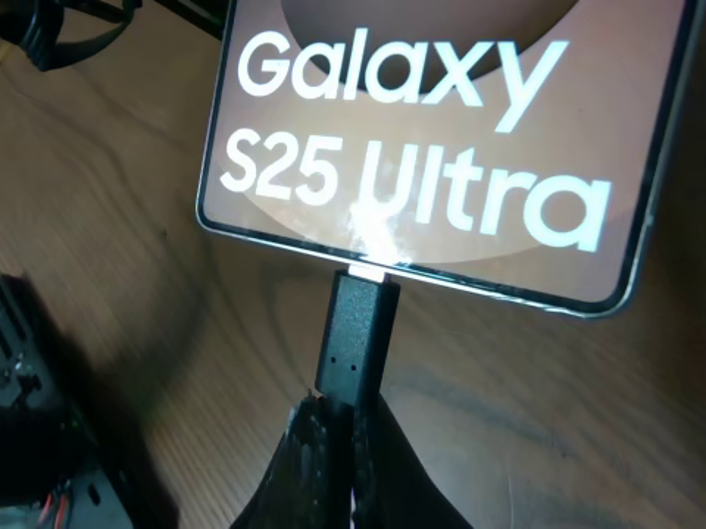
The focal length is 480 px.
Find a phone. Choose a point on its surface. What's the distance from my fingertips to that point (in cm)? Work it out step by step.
Where the fingertips would meet: at (325, 437), depth: about 9.5 cm
Phone: at (440, 131), depth: about 7.7 cm
Ahead = object depth - fingertip depth = 7.7 - 9.5 = -1.8 cm
Right of the fingertips: about 1.9 cm
Down from the fingertips: about -5.6 cm
Distance = sqrt(ahead^2 + right^2 + down^2) = sqrt((-1.8)^2 + 1.9^2 + (-5.6)^2) = 6.2 cm
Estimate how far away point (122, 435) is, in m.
0.35
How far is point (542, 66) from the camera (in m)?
0.07
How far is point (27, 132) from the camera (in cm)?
55.0
